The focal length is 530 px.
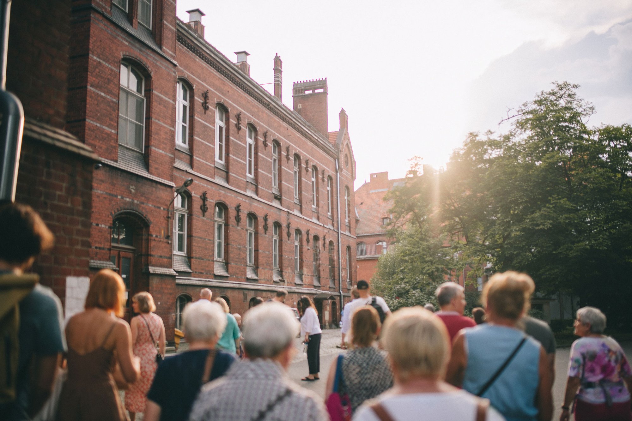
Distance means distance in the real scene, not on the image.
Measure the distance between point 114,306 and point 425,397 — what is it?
2.49 metres

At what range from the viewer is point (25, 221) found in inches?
106

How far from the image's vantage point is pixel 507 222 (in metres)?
26.1

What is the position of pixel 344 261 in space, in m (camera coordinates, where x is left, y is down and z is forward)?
(-1.96, 3.55, 36.75)

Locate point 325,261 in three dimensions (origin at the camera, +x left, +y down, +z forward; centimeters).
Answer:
(-59, 321, 3341)

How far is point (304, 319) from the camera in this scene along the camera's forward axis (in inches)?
454

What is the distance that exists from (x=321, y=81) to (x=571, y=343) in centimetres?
2334

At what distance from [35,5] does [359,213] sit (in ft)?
181

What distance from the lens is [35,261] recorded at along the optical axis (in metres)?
4.78

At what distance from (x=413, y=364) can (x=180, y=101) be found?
19.1 meters

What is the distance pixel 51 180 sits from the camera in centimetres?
498

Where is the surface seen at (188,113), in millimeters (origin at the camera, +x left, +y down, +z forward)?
(4854, -3702, 20219)

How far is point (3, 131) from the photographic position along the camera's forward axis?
11.9 ft

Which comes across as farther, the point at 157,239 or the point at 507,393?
the point at 157,239

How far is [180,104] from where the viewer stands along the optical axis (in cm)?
1980

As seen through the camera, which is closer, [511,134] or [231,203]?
[231,203]

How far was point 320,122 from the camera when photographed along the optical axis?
37.3 m

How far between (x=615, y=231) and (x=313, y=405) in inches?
1040

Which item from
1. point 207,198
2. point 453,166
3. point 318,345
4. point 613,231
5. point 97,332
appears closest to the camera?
point 97,332

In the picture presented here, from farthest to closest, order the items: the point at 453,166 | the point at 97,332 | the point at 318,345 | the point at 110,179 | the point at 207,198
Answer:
1. the point at 453,166
2. the point at 207,198
3. the point at 110,179
4. the point at 318,345
5. the point at 97,332

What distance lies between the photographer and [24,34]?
507cm

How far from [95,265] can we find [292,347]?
39.0 feet

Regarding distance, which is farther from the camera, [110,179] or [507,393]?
[110,179]
